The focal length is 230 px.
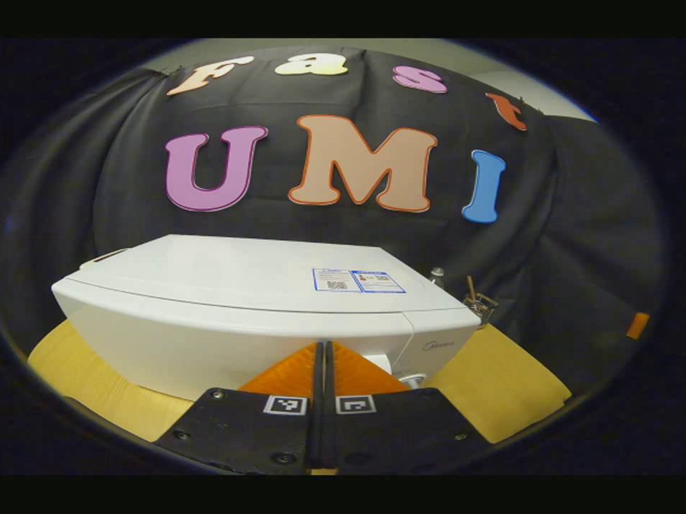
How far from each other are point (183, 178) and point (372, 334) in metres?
0.608

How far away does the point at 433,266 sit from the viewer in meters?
0.649

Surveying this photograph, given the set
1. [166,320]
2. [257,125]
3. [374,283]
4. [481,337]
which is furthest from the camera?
[481,337]

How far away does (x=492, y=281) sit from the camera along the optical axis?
625mm

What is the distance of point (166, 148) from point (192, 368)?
0.635 m

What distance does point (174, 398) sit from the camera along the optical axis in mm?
182

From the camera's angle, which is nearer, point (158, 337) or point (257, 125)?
point (158, 337)

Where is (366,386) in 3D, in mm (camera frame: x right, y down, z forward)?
(12, 66, 87)

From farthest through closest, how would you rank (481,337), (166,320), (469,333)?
(481,337) > (469,333) > (166,320)

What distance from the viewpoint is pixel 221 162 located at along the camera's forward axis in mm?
457

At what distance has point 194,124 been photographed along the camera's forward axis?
15.95 inches

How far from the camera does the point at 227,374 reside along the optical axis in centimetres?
14.0

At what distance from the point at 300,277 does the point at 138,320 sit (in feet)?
0.492

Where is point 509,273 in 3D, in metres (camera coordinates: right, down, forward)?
(0.541, 0.058, 0.595)

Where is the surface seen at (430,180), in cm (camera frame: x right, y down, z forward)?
(24.3, -23.5, 56.2)

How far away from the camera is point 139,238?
0.478 metres

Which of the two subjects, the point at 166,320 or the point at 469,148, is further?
the point at 469,148

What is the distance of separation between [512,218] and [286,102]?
0.723 meters

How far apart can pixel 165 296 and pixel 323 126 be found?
517 millimetres

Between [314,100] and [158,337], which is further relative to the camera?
[314,100]

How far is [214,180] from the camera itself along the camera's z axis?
0.471m

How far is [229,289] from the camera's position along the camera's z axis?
6.48 inches

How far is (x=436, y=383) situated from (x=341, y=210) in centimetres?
47.9
